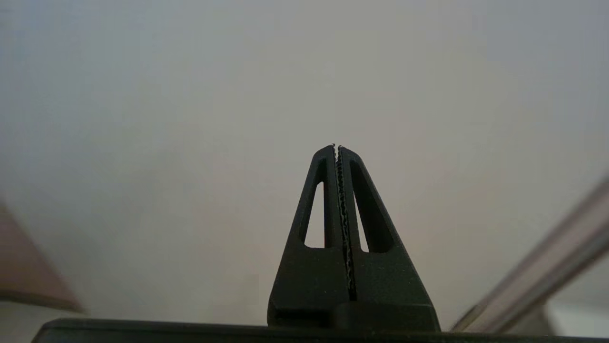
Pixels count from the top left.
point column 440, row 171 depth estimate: 0.399 m
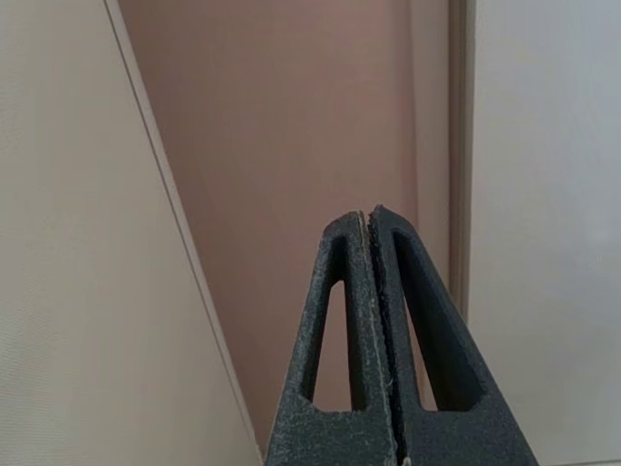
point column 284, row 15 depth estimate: 0.554 m
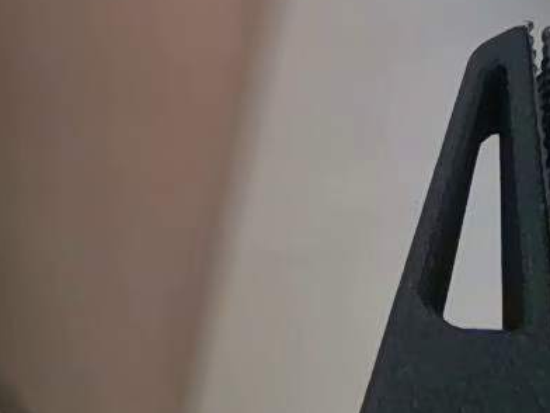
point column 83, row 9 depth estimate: 0.525 m
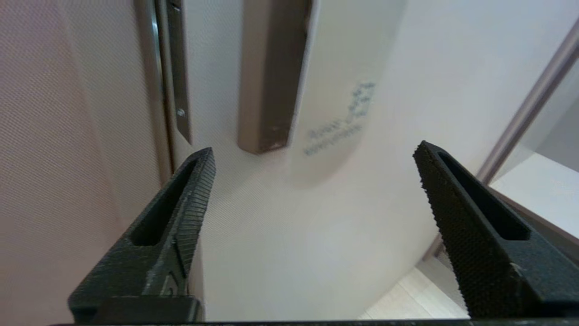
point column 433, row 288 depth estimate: 1.074 m
